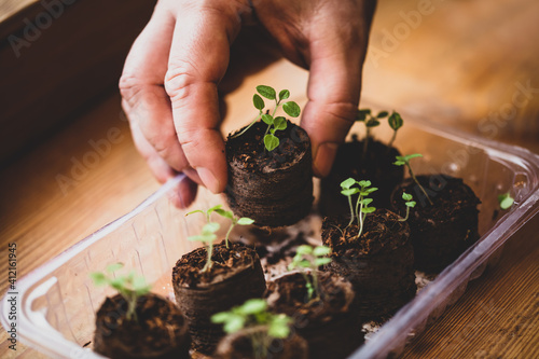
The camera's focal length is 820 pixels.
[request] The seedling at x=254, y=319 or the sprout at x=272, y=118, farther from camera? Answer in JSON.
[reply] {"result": "sprout"}
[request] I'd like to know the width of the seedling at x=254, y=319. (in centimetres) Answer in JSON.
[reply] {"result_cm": 3.0}
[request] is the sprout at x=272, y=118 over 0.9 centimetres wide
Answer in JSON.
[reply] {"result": true}
